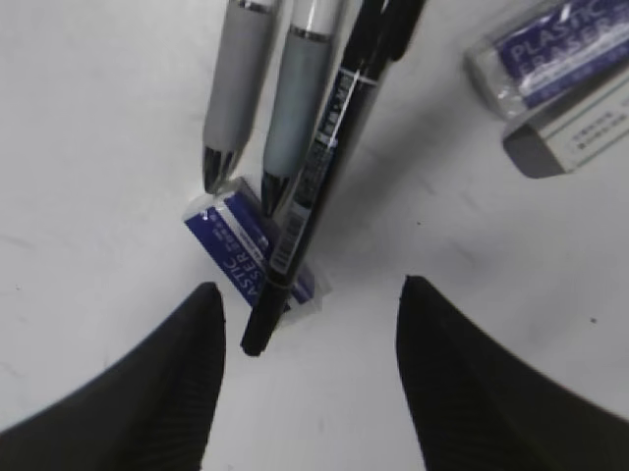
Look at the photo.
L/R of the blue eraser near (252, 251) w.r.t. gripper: left
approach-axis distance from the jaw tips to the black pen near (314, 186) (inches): 1.0
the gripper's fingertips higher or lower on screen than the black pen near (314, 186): lower
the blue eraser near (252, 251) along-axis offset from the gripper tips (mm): 30
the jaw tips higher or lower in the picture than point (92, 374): higher
